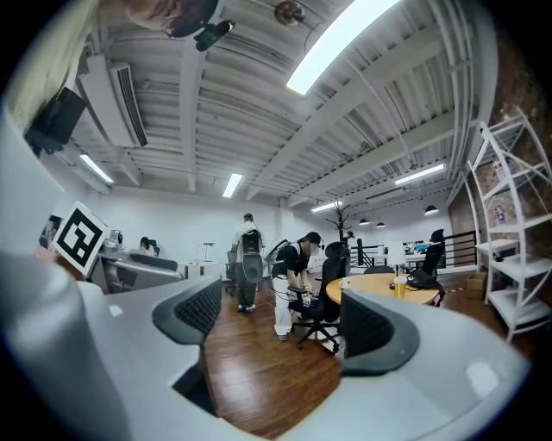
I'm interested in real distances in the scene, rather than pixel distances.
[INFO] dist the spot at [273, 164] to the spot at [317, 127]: 1.2 meters.
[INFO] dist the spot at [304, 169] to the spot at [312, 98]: 1.8 meters.
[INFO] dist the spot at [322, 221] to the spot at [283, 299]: 4.6 meters.
